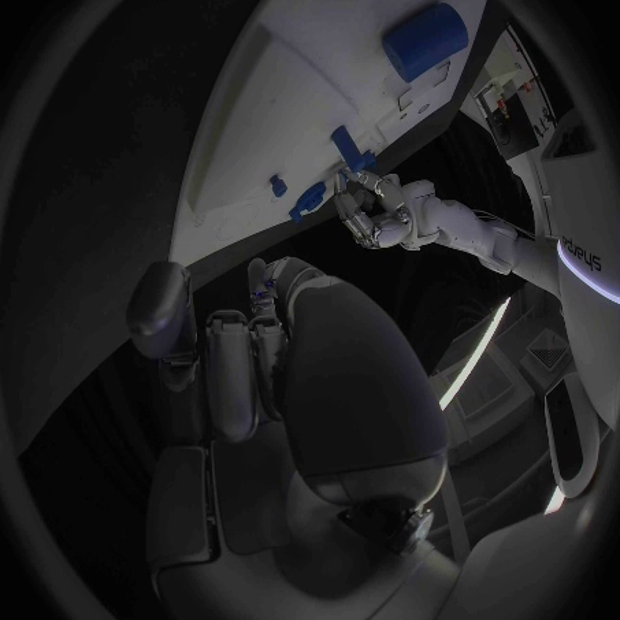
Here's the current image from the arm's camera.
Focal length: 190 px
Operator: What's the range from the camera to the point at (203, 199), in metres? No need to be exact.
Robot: Close to 0.09 metres.
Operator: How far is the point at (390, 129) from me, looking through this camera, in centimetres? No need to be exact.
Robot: I'd say 22 centimetres.
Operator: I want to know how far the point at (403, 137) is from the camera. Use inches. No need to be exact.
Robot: I'd estimate 12 inches.
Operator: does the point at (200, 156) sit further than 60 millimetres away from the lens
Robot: yes
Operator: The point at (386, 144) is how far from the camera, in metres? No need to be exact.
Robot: It's roughly 0.28 metres from the lens.
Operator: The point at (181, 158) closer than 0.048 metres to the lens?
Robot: no
